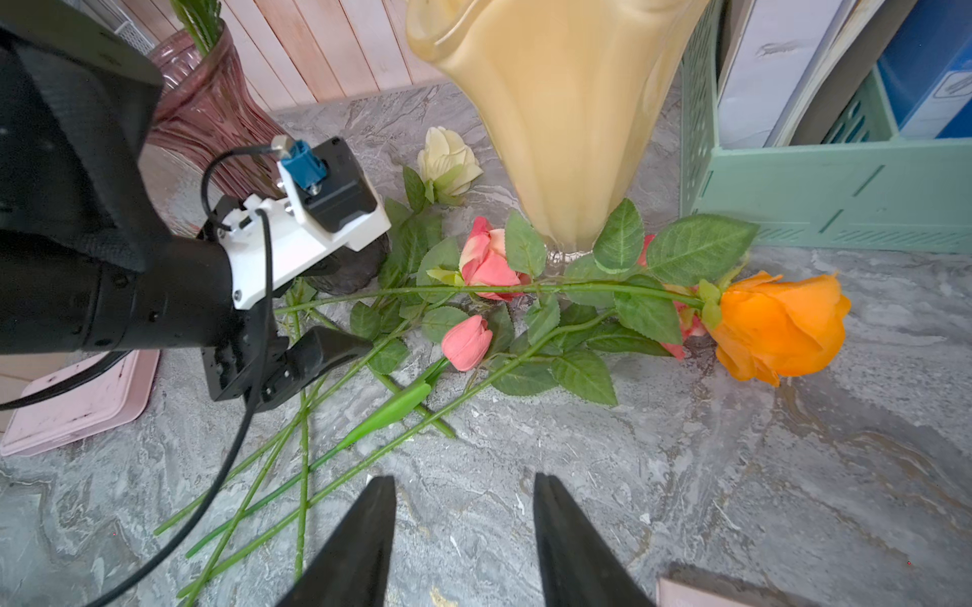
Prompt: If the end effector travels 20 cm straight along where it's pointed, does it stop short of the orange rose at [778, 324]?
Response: nope

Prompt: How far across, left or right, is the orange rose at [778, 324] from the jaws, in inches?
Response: 6.9 to the right

